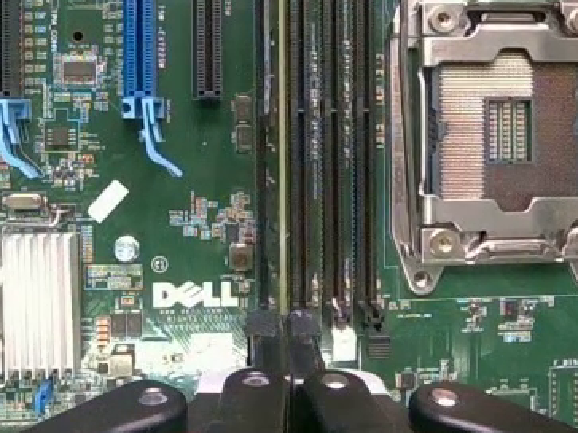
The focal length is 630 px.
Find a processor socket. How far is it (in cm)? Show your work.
Location: (505, 85)
Endpoints: (503, 1), (511, 262)
Apparent size = √((511 − 503)² + (262 − 1)²) = 261 px
Actual size ≈ 8.2 cm
Distance = focal length × actual size / apparent size = 630 × 8.2 / 261 = 19.8 cm
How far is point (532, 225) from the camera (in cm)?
19.7
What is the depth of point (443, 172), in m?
0.196
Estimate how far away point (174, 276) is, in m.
0.193
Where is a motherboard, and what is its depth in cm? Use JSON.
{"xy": [253, 24], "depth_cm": 19.5}
